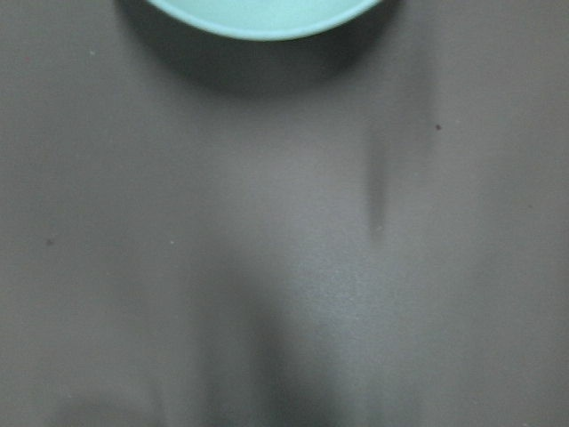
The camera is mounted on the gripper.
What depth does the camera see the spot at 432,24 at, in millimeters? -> about 186 millimeters
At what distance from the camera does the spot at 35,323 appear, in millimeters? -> about 231 millimeters
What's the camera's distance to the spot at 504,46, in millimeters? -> about 188 millimeters
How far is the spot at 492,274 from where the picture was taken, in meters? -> about 0.218 meters
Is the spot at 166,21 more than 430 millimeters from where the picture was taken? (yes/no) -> no
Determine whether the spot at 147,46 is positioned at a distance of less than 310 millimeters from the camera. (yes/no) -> yes
